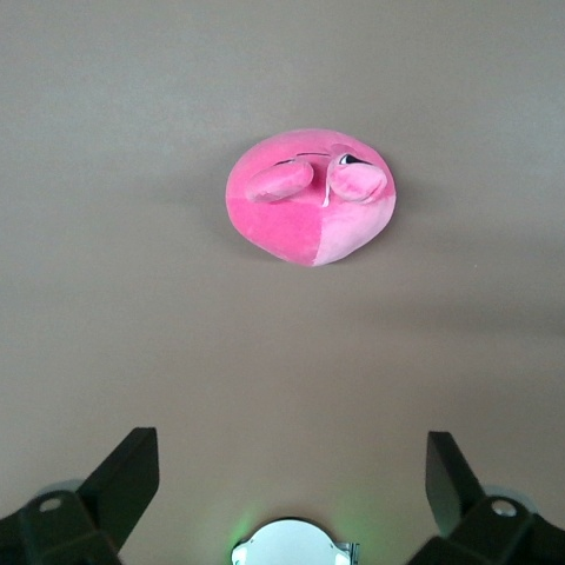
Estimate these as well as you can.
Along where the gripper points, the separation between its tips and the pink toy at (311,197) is 28.0 centimetres.
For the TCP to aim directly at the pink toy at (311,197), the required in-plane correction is 0.1 centimetres to the right and 12.4 centimetres up.
